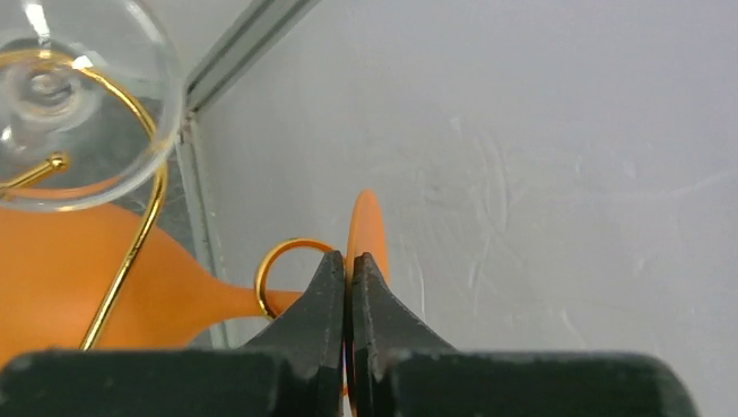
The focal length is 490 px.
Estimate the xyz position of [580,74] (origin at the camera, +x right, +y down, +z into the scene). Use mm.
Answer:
(115, -73, 267)

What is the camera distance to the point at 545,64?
11.05 inches

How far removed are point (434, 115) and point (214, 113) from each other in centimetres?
31.6

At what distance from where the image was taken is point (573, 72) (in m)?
0.269

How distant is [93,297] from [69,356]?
0.542ft

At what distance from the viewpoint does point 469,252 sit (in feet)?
1.056

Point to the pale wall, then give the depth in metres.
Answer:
[613,103], 0.256 metres

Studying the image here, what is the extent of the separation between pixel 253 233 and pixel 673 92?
15.39 inches

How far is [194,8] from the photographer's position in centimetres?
43.1

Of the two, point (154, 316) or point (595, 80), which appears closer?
point (154, 316)

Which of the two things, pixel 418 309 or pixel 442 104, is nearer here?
pixel 442 104

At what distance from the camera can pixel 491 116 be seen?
1.008ft

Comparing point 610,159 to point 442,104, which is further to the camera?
point 442,104

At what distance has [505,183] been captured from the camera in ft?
0.988

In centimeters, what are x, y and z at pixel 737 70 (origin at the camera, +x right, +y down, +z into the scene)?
(16.3, -6.1, 21.9)

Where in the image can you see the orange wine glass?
(15, 274)

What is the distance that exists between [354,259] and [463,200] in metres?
0.198

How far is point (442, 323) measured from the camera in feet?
1.117

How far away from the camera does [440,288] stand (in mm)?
340
